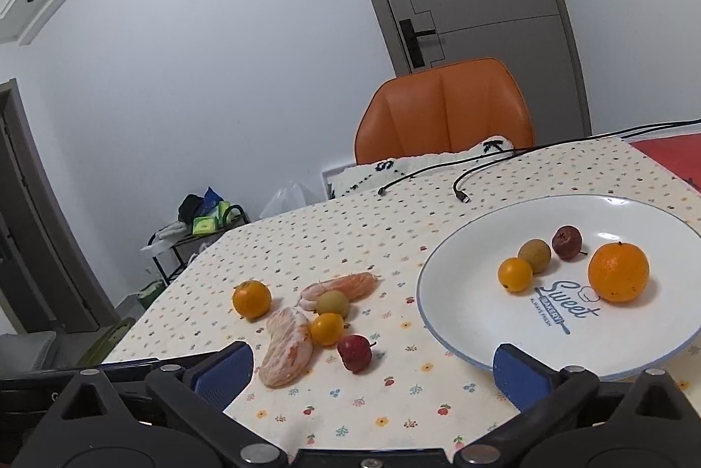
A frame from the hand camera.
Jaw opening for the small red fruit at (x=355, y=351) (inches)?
0.9 in.
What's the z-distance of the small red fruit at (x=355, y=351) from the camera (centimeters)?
24.4 cm.
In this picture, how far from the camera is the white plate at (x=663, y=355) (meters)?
0.129 m.
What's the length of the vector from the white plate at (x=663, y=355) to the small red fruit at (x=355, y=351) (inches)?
7.3 in.
